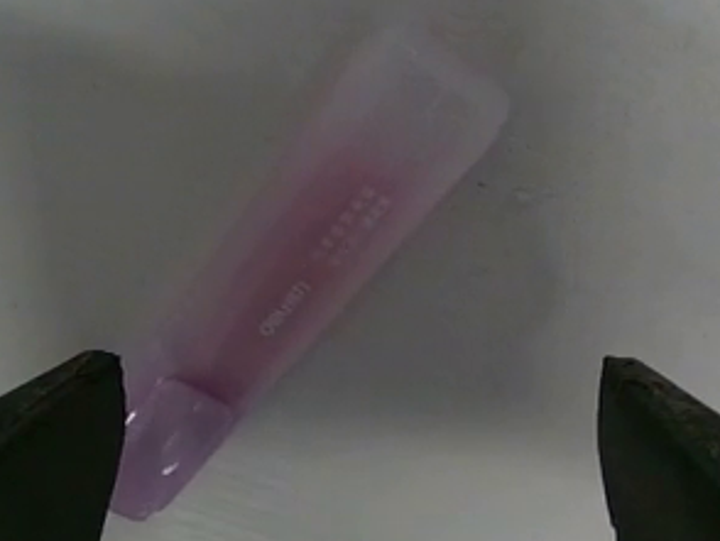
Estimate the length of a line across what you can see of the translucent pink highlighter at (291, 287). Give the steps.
Physical span ≈ 2.2 cm
Edge pixels: (228, 231), (329, 321)
Span in pixels = √((329 - 228)² + (321 - 231)²) = 135 px
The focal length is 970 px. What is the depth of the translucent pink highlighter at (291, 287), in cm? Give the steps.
Distance = focal length × physical span / span in pixels = 970 × 2.2 / 135 = 15.8 cm
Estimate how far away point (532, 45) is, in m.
0.140
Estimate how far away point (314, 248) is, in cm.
15.4
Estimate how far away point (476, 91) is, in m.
0.145
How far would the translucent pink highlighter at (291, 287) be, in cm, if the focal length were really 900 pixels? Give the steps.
Distance = focal length × physical span / span in pixels = 900 × 2.2 / 135 = 14.7 cm
